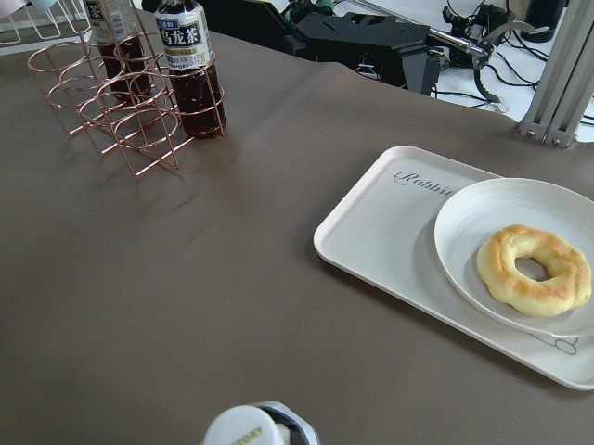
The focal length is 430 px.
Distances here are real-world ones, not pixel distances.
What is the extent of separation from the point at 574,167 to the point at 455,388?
347mm

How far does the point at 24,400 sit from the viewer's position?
397 millimetres

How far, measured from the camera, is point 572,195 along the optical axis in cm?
47.8

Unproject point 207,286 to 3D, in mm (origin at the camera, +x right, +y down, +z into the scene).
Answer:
(-99, 71, 468)

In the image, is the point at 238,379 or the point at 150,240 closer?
the point at 238,379

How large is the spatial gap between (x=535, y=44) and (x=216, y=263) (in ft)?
2.97

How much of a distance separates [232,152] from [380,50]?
13.16 inches

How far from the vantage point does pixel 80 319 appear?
0.45 m

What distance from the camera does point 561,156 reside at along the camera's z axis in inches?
22.01

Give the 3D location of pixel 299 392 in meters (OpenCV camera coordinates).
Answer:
(0.001, 0.154, 0.384)

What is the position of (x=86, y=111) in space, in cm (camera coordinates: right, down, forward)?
(-35.5, -18.4, 72.0)

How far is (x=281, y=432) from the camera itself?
191 mm

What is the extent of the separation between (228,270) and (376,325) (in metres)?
0.17

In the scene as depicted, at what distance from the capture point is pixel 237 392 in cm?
38.8

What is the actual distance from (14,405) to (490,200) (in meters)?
0.54

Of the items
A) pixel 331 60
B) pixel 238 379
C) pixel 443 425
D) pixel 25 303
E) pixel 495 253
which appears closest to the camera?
pixel 443 425

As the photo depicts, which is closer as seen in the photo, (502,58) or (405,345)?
(405,345)

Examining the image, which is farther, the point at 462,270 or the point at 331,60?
the point at 331,60

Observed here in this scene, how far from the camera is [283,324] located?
430 mm

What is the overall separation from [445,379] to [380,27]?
2.142 feet

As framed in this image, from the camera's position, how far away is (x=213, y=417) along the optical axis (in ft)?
1.23

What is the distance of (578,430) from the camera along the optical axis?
0.35 metres

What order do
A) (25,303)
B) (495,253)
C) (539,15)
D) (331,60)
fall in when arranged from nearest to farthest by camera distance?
(495,253) < (25,303) < (331,60) < (539,15)
